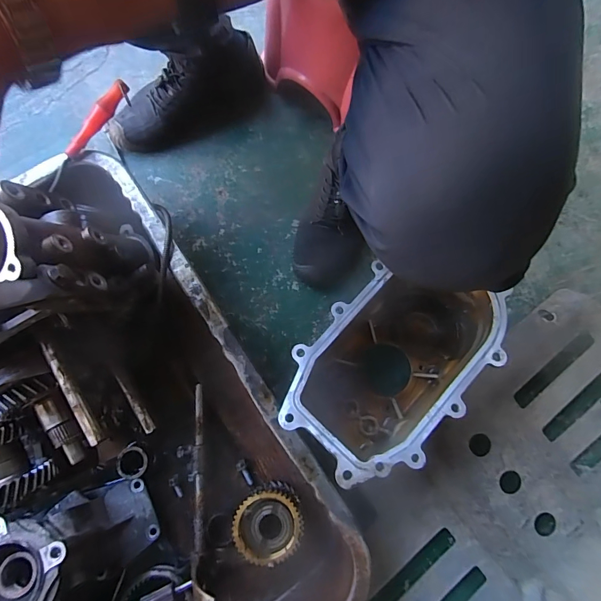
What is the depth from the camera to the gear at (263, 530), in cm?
46.4
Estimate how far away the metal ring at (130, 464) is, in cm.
48.7
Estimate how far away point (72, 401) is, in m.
0.354
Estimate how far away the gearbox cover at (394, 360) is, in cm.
46.3
